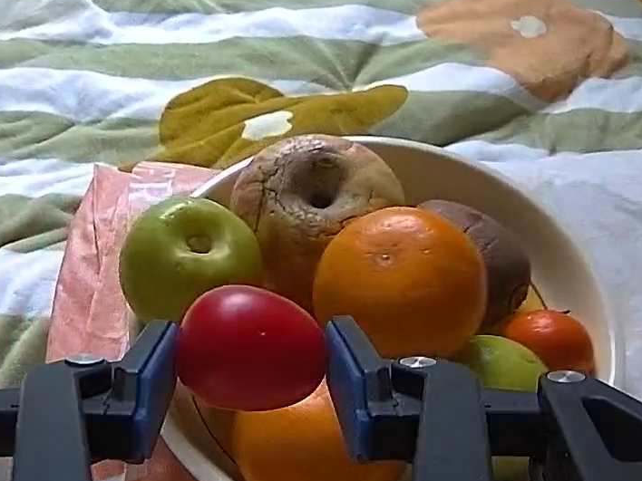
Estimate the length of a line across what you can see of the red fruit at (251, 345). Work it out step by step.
Actual size ≈ 2.7 cm
Endpoints: (251, 286), (251, 410)
Size in the image = 410 - 286 = 124 px
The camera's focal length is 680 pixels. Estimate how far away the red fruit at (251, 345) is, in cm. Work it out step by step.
Depth = focal length × actual size / size in the image = 680 × 2.7 / 124 = 14.8 cm
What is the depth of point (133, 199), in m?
0.335
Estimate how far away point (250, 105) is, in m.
0.702
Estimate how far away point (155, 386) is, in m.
0.116
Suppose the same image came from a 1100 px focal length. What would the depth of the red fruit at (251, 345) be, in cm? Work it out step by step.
Depth = focal length × actual size / size in the image = 1100 × 2.7 / 124 = 24.0 cm
